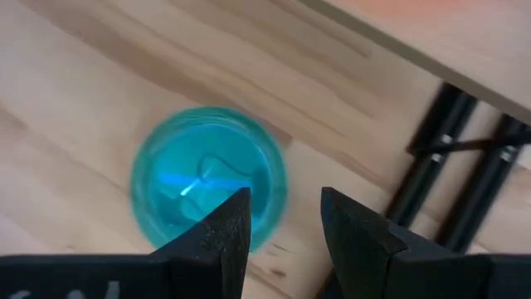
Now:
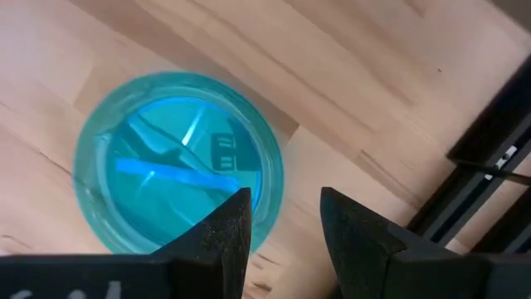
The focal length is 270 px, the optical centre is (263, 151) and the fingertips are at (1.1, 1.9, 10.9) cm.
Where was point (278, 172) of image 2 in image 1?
[282, 175]
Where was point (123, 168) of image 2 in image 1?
[167, 181]
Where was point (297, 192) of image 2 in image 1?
[297, 189]
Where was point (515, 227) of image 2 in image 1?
[466, 195]
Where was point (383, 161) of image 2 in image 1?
[358, 158]
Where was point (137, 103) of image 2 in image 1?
[175, 132]
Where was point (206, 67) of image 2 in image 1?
[220, 101]
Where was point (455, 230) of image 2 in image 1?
[419, 204]
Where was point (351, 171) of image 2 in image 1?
[336, 168]
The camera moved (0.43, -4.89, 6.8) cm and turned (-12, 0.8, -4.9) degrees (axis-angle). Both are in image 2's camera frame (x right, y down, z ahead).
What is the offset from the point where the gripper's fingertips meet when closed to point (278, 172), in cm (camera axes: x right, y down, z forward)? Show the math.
In image 1: (282, 175)
Lens distortion: small
Without the rotation = (282, 175) rotated by (12, -0.8, 4.9) degrees = (279, 120)
Parallax in y = 120 - 172 = -52 px
Pixels from centre = 120 - 151 = -31 px
Depth = (focal length · move down - pixels from centre · move ahead) / parallax = (270 · (-4.89) - (-31) · 6.8) / (-52) = (-1320.3 - (-210.8)) / (-52) = -1109.5 / (-52) = 21.3 cm
Right of the camera = (x - centre x) · depth / focal length = (278 - 263) · 21.3 / 270 = 1.2 cm
Down from the camera = (y - centre y) · depth / focal length = (172 - 151) · 21.3 / 270 = 1.7 cm
Offset = (right, down, depth) - fingertips = (1.2, 1.7, 21.3) - (1.1, 1.9, 10.9) = (0.1, -0.2, 10.4) cm
If I closed now, would that point be between the fingertips? no
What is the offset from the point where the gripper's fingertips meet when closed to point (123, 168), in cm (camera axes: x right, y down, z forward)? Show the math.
In image 1: (167, 181)
Lens distortion: small
Without the rotation = (167, 181) rotated by (12, -0.8, 4.9) degrees = (163, 116)
Parallax in y = 116 - 168 = -52 px
Pixels from centre = 116 - 151 = -35 px
Depth = (focal length · move down - pixels from centre · move ahead) / parallax = (270 · (-4.89) - (-35) · 6.8) / (-52) = (-1320.3 - (-238)) / (-52) = -1082.3 / (-52) = 20.8 cm
Right of the camera = (x - centre x) · depth / focal length = (123 - 263) · 20.8 / 270 = -10.8 cm
Down from the camera = (y - centre y) · depth / focal length = (168 - 151) · 20.8 / 270 = 1.3 cm
Offset = (right, down, depth) - fingertips = (-10.8, 1.3, 20.8) - (1.1, 1.9, 10.9) = (-11.9, -0.6, 9.9) cm
If I closed now, would that point be between the fingertips? no
